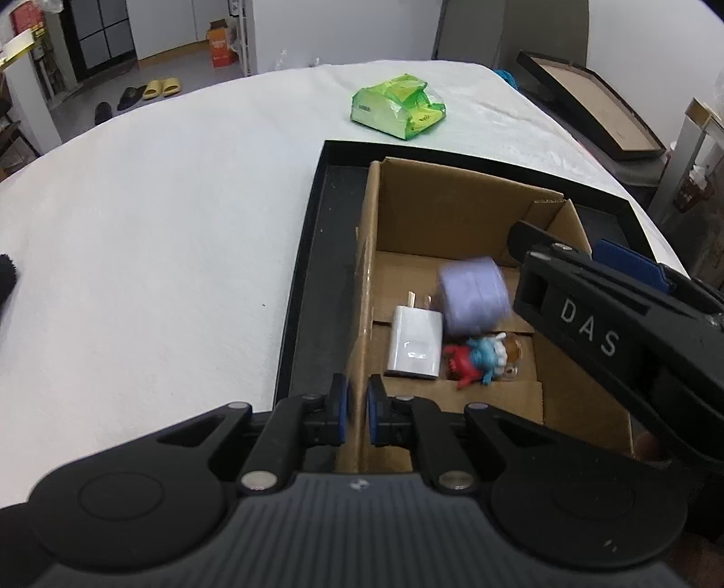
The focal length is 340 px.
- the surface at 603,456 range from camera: 56 mm
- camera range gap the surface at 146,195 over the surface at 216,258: 42 mm
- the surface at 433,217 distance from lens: 235 mm
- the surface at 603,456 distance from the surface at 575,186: 372 mm
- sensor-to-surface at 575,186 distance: 319 mm
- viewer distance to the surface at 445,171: 203 mm
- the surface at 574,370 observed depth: 182 mm
